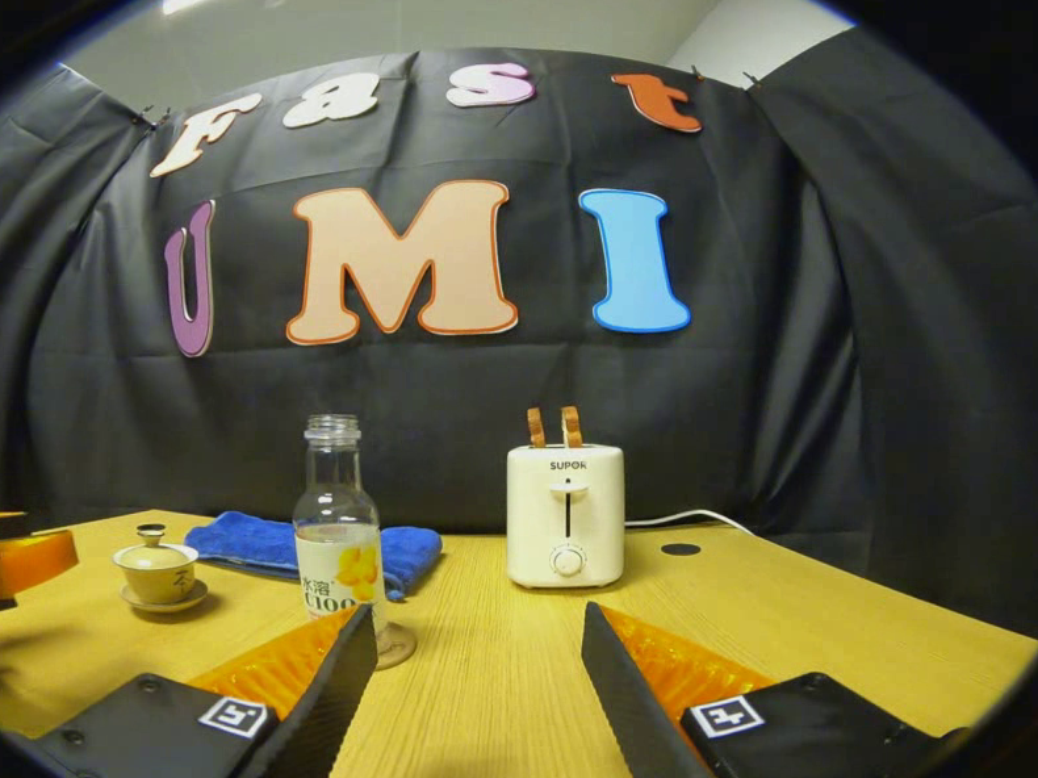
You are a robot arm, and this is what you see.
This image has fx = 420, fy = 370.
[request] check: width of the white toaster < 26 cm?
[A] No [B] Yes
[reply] B
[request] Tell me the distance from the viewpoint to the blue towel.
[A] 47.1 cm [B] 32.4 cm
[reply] A
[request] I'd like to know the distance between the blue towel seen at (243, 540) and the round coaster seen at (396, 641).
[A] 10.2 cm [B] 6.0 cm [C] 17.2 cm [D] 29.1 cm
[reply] D
